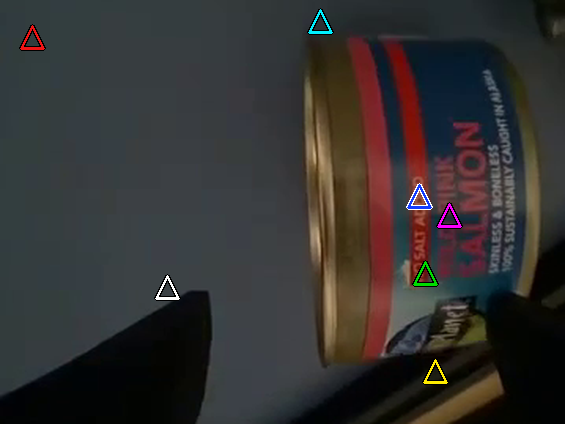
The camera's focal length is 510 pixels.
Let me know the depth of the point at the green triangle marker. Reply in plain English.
The depth of the point at the green triangle marker is 0.111 meters.
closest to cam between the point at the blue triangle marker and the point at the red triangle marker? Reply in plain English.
Between the point at the blue triangle marker and the point at the red triangle marker, the one closer to the camera is the point at the blue triangle marker.
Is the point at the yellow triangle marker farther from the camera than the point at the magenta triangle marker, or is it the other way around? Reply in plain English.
Between the point at the yellow triangle marker and the point at the magenta triangle marker, the one lying at greater depth is the point at the yellow triangle marker.
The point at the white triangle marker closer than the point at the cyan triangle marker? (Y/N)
N
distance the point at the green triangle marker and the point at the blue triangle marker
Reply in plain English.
Measured in 3D, the distance from the point at the green triangle marker to the point at the blue triangle marker is 0.018 meters.
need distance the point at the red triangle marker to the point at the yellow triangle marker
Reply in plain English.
The direct distance between the point at the red triangle marker and the point at the yellow triangle marker works out to 0.193 meters.
